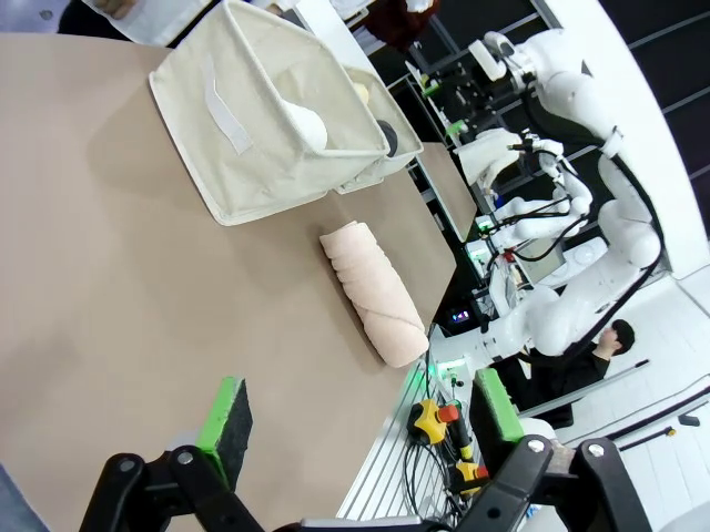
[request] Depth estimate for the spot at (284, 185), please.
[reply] about 40.5 centimeters
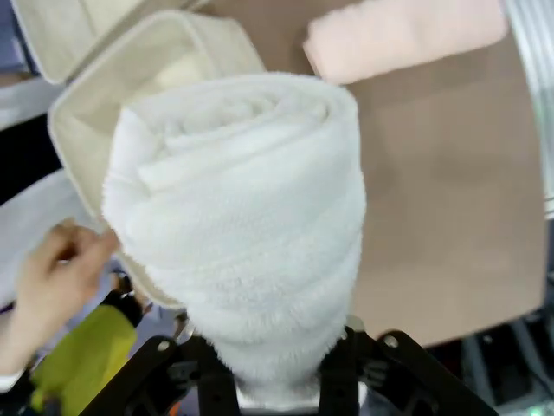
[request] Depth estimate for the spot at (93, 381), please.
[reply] about 114.4 centimeters
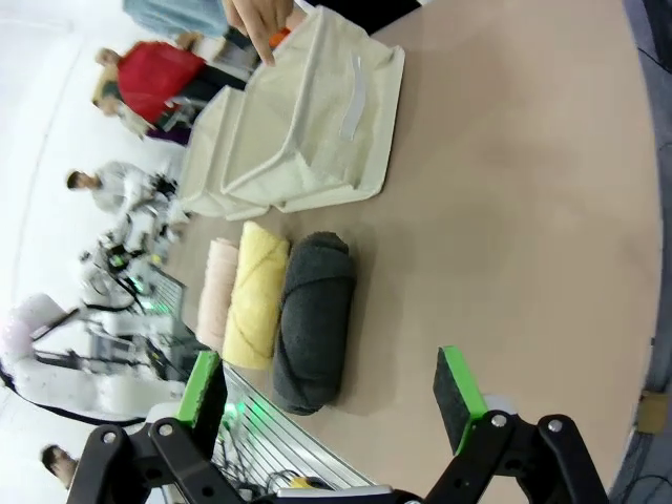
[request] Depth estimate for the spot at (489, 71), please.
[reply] about 34.0 centimeters
